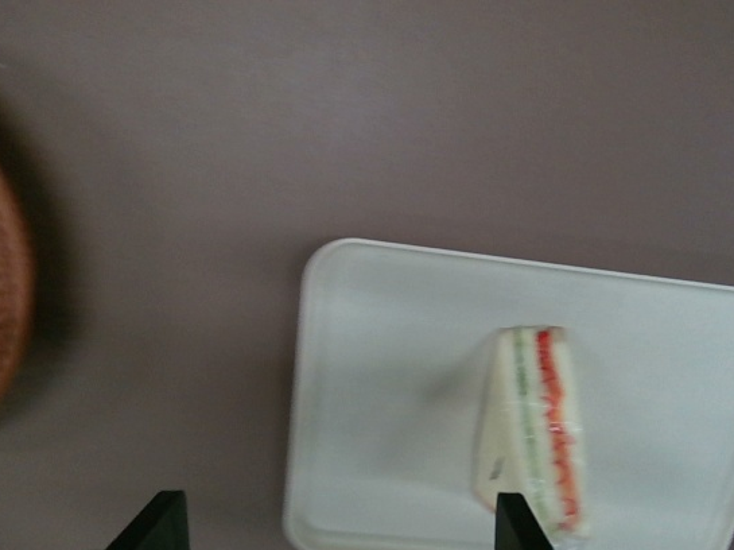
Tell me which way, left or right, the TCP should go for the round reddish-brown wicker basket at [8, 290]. left
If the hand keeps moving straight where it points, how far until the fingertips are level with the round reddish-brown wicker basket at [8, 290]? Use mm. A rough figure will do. 159 mm
